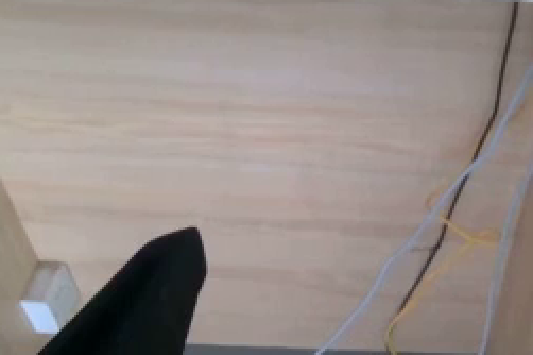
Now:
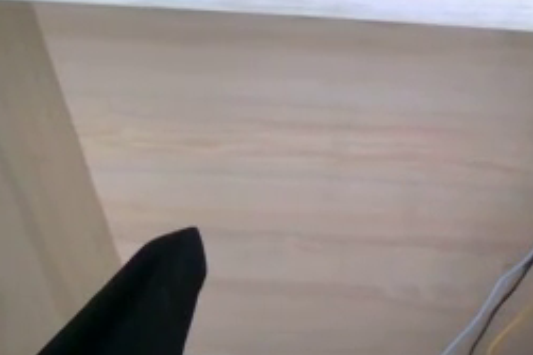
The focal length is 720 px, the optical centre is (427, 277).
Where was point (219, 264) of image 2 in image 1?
[128, 245]
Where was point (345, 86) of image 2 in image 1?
[226, 64]
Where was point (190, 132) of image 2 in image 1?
[79, 110]
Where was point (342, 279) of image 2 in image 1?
[252, 261]
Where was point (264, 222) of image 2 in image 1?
[166, 202]
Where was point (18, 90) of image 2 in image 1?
out of view
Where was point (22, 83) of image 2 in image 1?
out of view
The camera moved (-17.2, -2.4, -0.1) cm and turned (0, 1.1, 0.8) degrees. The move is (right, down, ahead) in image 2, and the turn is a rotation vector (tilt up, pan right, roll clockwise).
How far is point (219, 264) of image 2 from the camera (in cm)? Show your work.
In image 1: (128, 245)
Lens distortion: small
Without the rotation = (128, 245) rotated by (0, -1.1, -0.8) degrees = (111, 249)
Shift in x = 111 - 219 = -108 px
Pixels from centre = 111 - 427 = -316 px
Depth = (focal length * move right - pixels from centre * move ahead) / shift = (720 * (-17.2) - (-316) * (-0.1)) / (-108) = (-12384 - 31.6) / (-108) = -12415.6 / (-108) = 115.0 cm
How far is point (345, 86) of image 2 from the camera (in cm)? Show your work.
In image 1: (226, 64)
Lens distortion: small
Without the rotation = (226, 64) rotated by (0, -1.1, -0.8) degrees = (208, 66)
Shift in x = 208 - 345 = -137 px
Pixels from centre = 208 - 427 = -219 px
Depth = (focal length * move right - pixels from centre * move ahead) / shift = (720 * (-17.2) - (-219) * (-0.1)) / (-137) = (-12384 - 21.9) / (-137) = -12405.9 / (-137) = 90.6 cm
